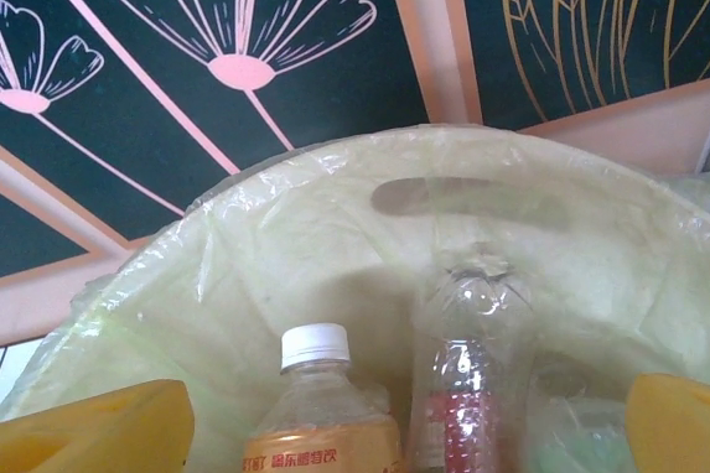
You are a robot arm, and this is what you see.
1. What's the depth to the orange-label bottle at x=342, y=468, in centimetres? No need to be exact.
18 cm
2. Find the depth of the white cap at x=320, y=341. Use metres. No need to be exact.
0.22 m
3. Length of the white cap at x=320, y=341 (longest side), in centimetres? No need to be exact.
3 cm
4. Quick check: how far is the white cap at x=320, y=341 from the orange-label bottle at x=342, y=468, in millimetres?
58 mm
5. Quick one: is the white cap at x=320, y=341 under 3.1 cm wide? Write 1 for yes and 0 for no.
1
